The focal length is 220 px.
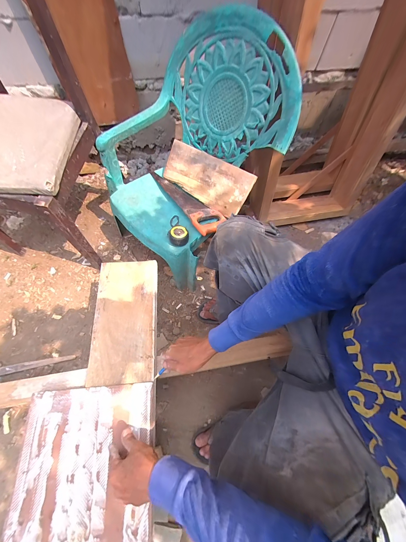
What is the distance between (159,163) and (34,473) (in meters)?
1.348

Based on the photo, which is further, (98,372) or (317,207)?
(317,207)

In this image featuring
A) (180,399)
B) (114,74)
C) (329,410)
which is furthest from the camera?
(114,74)

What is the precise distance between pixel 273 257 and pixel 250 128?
48.7 centimetres

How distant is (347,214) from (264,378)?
875 millimetres

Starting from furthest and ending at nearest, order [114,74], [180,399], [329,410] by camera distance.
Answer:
[114,74]
[180,399]
[329,410]

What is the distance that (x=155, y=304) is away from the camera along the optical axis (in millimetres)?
640

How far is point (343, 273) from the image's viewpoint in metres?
0.307

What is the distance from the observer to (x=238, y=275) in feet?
1.776

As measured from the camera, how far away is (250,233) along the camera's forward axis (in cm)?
49.7

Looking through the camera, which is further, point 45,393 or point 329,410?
point 45,393

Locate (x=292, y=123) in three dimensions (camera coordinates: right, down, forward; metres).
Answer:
(0.257, -0.423, 0.628)

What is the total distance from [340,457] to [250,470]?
0.522ft

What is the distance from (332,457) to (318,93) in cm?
133.8

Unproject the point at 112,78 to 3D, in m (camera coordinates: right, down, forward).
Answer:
(-0.371, -0.789, 0.902)

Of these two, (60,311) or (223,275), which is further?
(60,311)

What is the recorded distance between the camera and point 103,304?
0.639 metres

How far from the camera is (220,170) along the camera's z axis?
80.1 centimetres

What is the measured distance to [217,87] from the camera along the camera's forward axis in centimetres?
71.0

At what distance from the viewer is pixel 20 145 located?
0.712m

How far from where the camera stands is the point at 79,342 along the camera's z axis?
859mm

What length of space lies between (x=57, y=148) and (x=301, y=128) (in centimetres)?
123.8

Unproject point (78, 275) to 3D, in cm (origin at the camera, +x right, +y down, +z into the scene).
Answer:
(-55.1, 1.8, 96.9)
